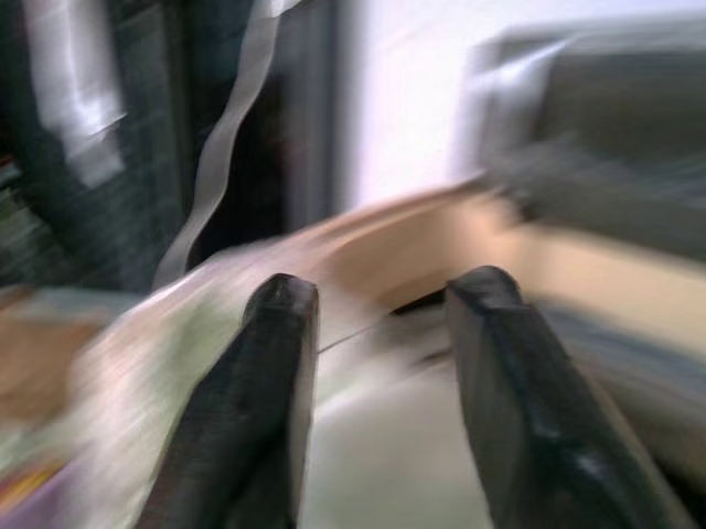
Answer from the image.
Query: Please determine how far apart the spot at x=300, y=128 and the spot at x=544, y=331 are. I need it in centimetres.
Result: 82.8 cm
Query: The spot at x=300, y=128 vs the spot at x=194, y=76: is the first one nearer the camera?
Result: yes
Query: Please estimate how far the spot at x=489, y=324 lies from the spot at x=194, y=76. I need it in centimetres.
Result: 119.3 cm
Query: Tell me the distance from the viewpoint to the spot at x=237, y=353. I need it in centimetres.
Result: 6.6 cm
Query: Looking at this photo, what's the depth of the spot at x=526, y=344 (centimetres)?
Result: 6.7 cm
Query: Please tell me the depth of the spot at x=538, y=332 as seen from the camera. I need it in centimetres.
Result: 7.1 cm
